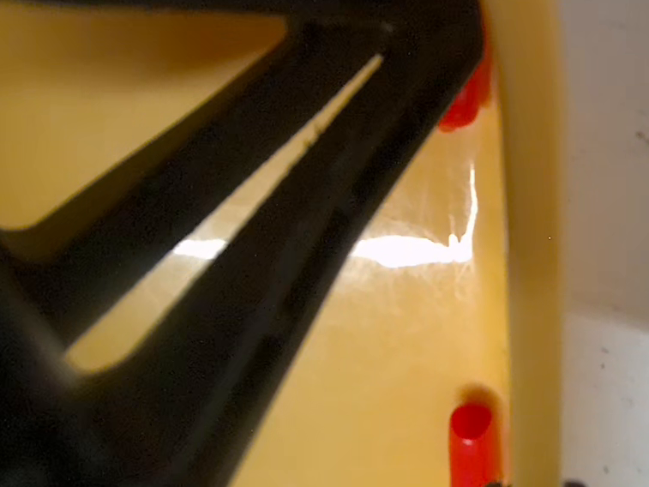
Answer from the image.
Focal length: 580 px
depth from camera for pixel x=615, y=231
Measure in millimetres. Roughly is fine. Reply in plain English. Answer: 100 mm, roughly.
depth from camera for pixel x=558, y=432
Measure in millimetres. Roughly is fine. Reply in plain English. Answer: 64 mm, roughly.
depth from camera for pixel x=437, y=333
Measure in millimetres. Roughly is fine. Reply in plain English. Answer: 137 mm, roughly.
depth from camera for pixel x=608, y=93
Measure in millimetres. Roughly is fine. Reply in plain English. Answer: 90 mm, roughly.
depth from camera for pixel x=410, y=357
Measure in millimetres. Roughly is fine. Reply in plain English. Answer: 144 mm, roughly.
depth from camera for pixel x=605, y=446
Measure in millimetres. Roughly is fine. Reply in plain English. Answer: 122 mm, roughly.
